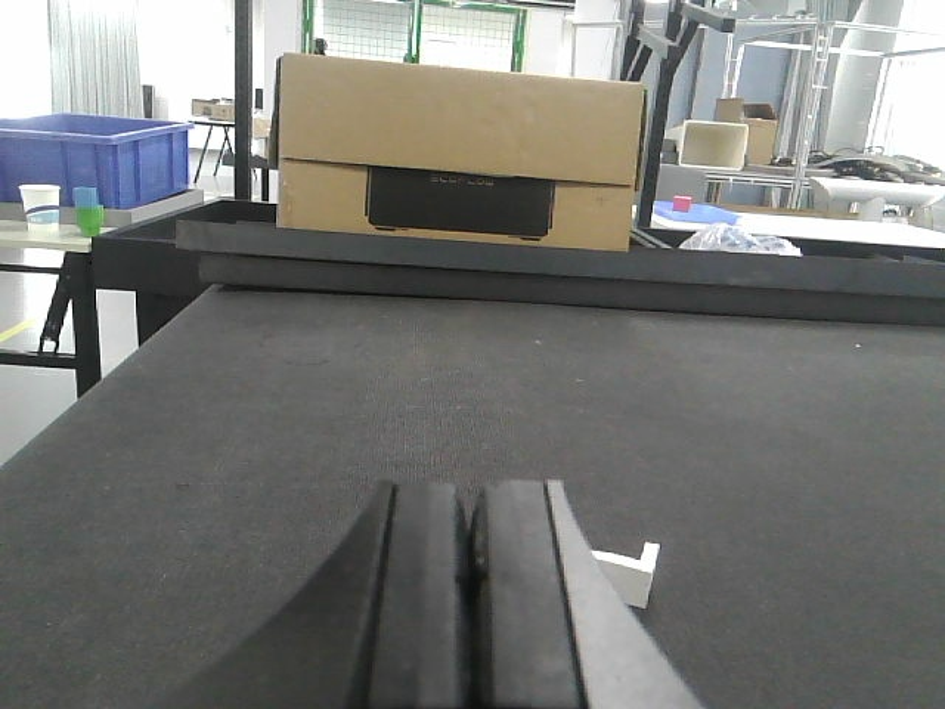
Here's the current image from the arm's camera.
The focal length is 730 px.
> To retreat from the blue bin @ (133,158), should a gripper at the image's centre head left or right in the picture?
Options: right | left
right
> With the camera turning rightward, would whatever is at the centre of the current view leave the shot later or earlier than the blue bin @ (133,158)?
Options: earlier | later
later
